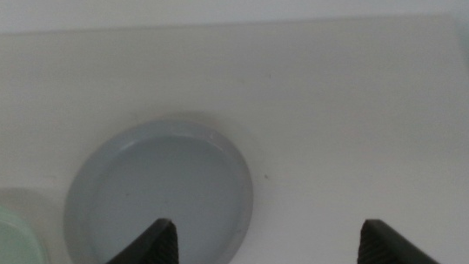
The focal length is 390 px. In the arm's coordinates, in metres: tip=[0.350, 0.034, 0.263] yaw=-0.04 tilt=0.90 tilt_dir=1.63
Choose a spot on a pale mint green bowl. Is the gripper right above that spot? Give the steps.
Pale mint green bowl: pixel (8, 263)
Going straight down, the gripper lands: below the picture
Error right in the picture: about -0.269 m
Error up in the picture: about 0.058 m
Picture right, in the arm's axes = (cos(yaw), sin(yaw)) = (cos(-0.04), sin(-0.04)) = (0.999, -0.040)
Picture up, in the arm's axes = (-sin(yaw), cos(yaw)) = (0.040, 0.999)
Move = error right * picture right + error up * picture up = -0.269 * (0.999, -0.040) + 0.058 * (0.040, 0.999) = (-0.266, 0.069) m
New position = tip + move = (0.350, 0.034) + (-0.266, 0.069) = (0.084, 0.103) m
Distance to move = sqrt((-0.266)^2 + 0.069^2) = 0.275 m
Lined up (within 0.02 m)? 0.275 >= 0.02, so no
